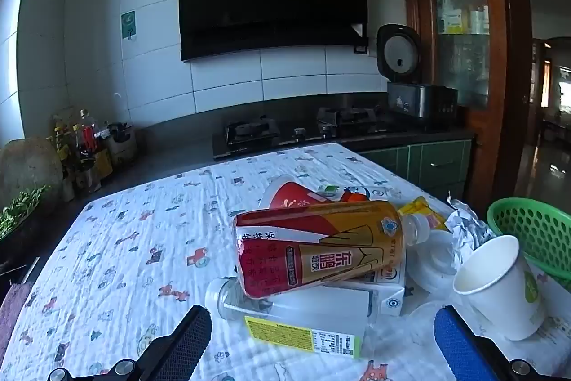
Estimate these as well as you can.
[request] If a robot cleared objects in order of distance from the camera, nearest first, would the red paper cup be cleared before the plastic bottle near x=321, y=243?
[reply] no
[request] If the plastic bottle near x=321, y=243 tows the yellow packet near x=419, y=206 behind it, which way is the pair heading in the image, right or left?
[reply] left
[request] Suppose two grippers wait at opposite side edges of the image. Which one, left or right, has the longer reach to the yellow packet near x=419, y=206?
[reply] left
